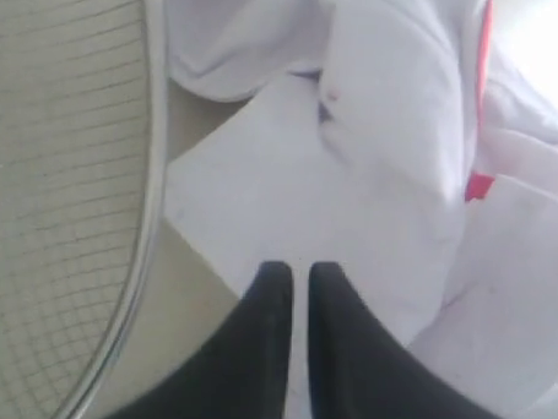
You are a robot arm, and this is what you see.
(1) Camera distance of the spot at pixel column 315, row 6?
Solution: 22.8 centimetres
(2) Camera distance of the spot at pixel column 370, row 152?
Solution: 22.9 centimetres
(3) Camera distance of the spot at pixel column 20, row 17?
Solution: 23.8 centimetres
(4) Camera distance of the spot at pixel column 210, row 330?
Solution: 29.1 centimetres
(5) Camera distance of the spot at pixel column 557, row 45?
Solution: 47.4 centimetres
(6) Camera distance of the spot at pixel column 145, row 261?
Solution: 20.2 centimetres
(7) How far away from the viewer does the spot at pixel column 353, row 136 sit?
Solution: 23.1 centimetres
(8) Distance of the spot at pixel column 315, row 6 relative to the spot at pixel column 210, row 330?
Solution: 15.6 centimetres
